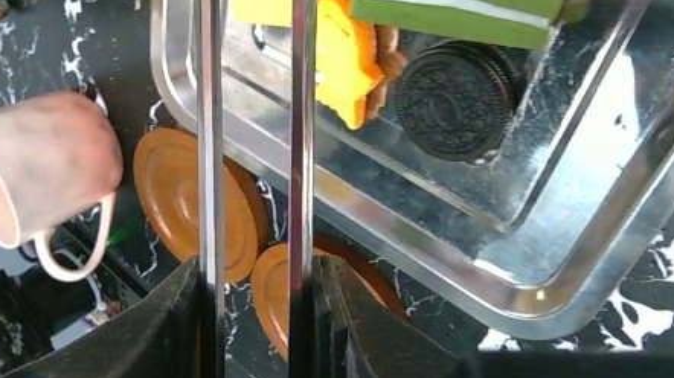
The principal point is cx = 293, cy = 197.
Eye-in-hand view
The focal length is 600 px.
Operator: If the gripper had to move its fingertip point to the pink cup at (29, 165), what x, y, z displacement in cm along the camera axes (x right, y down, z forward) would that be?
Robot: (-15.5, -3.7, 21.9)
